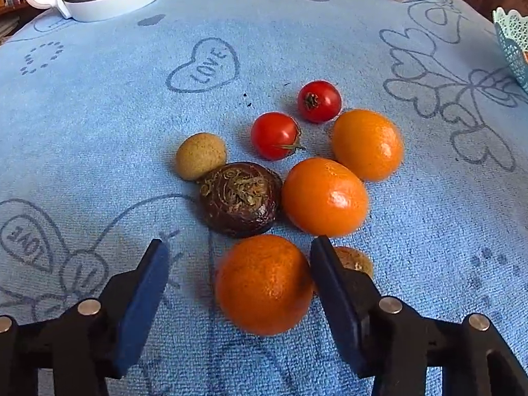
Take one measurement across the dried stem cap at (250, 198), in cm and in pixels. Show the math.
Actual size: about 3.8 cm
Edge pixels: (200, 205), (280, 195)
Apparent size = sqrt((280 - 200)^2 + (205 - 195)^2) = 81 px
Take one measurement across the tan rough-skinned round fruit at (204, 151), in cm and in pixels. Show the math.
Actual size: about 3.0 cm
Edge pixels: (174, 168), (223, 141)
Apparent size = sqrt((223 - 174)^2 + (168 - 141)^2) = 56 px
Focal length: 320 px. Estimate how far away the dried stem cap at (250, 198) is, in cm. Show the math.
Depth = focal length * actual size / apparent size = 320 * 3.8 / 81 = 15.0 cm
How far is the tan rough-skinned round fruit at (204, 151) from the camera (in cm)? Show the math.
Depth = focal length * actual size / apparent size = 320 * 3.0 / 56 = 17.1 cm
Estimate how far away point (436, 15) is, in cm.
35.6
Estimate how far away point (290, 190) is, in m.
0.14
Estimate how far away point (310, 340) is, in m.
0.12
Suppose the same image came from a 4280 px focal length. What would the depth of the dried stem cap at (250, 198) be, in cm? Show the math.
Depth = focal length * actual size / apparent size = 4280 * 3.8 / 81 = 200.8 cm
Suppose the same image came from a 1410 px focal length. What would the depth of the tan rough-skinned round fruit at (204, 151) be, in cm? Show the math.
Depth = focal length * actual size / apparent size = 1410 * 3.0 / 56 = 75.5 cm
